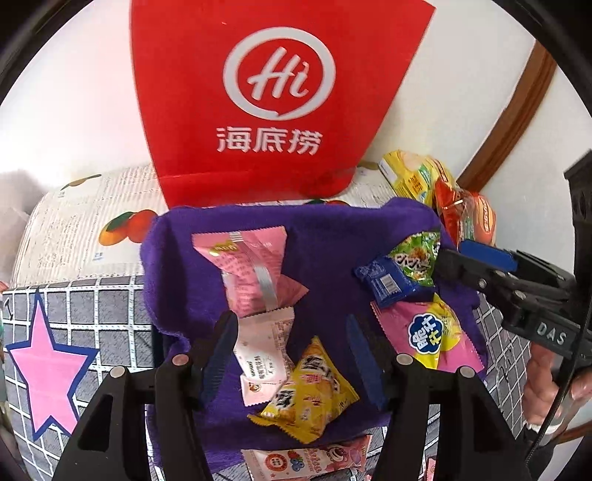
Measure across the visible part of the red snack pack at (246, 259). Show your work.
Real size ≈ 6.5 cm
Opposite edges: (236, 231), (266, 311)
Size in the image = √((266 − 236)² + (311 − 231)²) = 85 px
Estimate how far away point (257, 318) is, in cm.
15.9
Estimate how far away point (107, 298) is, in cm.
16.4
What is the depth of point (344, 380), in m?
0.17
